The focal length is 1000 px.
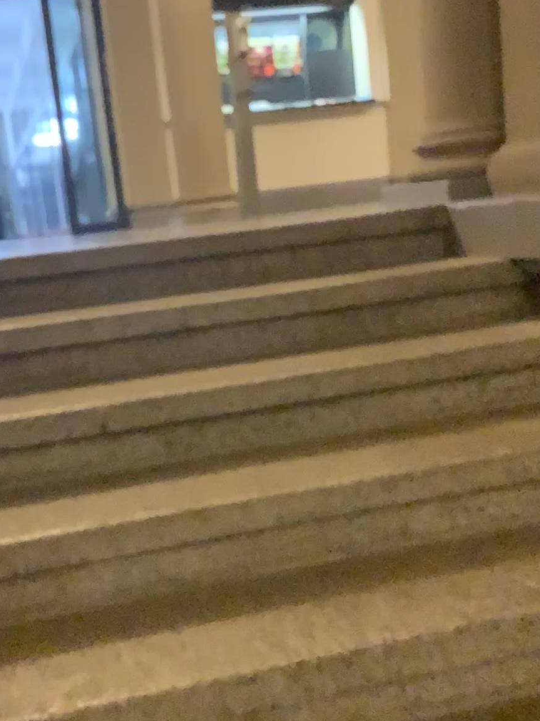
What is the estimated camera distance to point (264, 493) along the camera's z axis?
6.00ft

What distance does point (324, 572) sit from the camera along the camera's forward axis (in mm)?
1825

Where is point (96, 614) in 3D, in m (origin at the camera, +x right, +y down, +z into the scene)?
(-0.30, 0.44, 1.72)

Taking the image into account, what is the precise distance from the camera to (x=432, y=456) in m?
1.95

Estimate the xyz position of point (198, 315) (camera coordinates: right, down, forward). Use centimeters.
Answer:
(-18, -11, 250)

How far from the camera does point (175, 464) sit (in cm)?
206

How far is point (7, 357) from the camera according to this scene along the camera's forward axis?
234 cm

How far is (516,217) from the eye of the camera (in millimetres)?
2466

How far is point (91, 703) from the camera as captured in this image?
1.43 m

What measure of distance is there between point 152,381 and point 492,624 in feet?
3.10

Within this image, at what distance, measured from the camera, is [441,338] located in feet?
7.64

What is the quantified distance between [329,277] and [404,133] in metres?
0.98

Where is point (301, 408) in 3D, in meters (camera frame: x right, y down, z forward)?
(0.07, 0.11, 2.19)

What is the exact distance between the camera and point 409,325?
2525 millimetres
